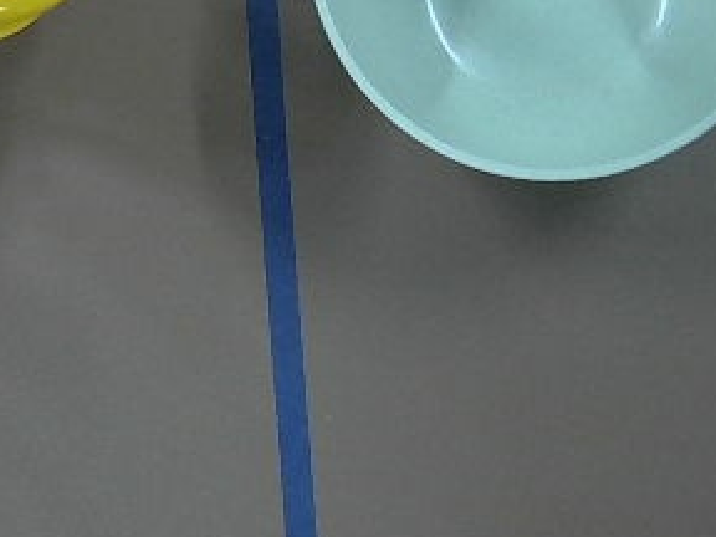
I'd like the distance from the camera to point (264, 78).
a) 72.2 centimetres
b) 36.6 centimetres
b) 36.6 centimetres
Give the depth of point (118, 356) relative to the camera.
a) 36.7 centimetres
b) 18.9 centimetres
a) 36.7 centimetres
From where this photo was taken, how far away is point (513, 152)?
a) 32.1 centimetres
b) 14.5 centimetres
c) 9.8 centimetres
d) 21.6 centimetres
a) 32.1 centimetres
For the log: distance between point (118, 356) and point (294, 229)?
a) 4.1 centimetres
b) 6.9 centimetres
b) 6.9 centimetres
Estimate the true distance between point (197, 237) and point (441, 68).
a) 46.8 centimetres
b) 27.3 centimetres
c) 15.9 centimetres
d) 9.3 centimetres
d) 9.3 centimetres
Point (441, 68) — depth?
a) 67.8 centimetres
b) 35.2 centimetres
b) 35.2 centimetres
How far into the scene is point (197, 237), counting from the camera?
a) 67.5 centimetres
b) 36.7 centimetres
b) 36.7 centimetres
